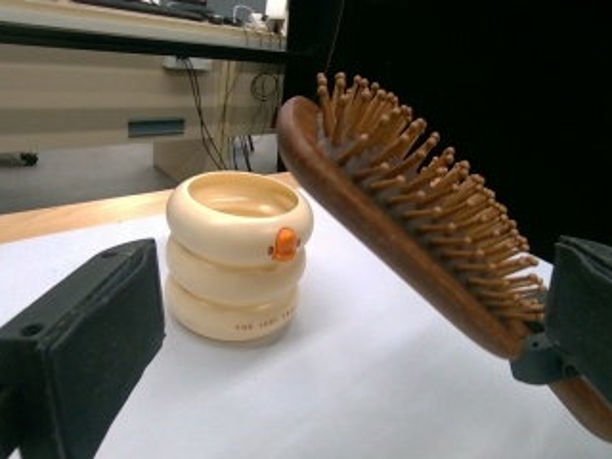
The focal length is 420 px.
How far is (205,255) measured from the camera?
26.3 cm

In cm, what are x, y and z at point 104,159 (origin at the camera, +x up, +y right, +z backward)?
(35.8, -103.1, -212.2)

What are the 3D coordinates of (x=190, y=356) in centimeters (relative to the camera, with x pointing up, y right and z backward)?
(-8.6, -7.8, -28.2)

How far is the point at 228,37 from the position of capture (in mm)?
1488

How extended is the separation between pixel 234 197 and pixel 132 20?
49.75 inches

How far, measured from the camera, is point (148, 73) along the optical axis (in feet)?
4.56

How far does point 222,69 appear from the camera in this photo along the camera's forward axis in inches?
61.03

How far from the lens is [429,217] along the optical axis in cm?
13.7

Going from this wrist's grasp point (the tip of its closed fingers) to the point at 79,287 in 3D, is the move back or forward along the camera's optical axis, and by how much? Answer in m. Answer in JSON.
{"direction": "back", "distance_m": 0.042}

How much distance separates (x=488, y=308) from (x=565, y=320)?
2.44 inches

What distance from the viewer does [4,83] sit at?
3.792 feet

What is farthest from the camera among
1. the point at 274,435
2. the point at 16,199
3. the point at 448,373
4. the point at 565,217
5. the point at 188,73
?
the point at 16,199

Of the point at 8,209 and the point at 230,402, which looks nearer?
the point at 230,402

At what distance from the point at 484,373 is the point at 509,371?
0.075 feet

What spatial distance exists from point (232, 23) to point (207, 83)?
0.934 ft

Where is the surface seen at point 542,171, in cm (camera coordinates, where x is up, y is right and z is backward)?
(16.9, 68.2, -118.7)

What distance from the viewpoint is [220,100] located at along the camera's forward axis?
5.286 feet

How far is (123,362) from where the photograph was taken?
0.08m

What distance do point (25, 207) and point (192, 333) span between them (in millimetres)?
1649

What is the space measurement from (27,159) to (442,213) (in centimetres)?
222.5

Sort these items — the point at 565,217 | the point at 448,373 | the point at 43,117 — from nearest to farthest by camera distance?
the point at 448,373 < the point at 565,217 < the point at 43,117

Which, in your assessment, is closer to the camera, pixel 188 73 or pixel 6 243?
pixel 6 243

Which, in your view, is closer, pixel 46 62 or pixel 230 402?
pixel 230 402

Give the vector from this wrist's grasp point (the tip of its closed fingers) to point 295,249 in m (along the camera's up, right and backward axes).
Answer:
(-0.005, -0.017, -0.156)

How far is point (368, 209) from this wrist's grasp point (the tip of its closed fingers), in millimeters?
22

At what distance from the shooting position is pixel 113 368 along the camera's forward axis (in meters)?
0.07

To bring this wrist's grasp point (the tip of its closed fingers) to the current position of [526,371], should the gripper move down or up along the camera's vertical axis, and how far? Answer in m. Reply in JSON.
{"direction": "down", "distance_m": 0.056}
